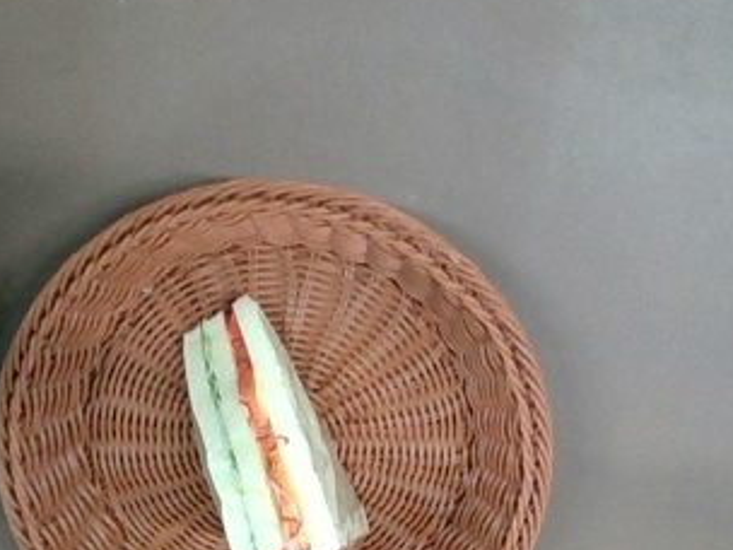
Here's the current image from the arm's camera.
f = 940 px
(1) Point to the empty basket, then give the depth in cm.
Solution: The camera can't see the empty basket from here.
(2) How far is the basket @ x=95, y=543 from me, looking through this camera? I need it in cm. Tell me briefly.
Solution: That's 52.0 centimeters.
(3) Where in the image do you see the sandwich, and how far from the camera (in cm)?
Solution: x=268, y=449, 44.2 centimeters
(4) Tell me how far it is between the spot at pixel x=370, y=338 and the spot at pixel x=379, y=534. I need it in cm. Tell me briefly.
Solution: Around 11.8 centimeters, point to point.
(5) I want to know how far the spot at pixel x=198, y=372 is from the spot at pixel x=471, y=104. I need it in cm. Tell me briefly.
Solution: I get 20.1 centimeters.
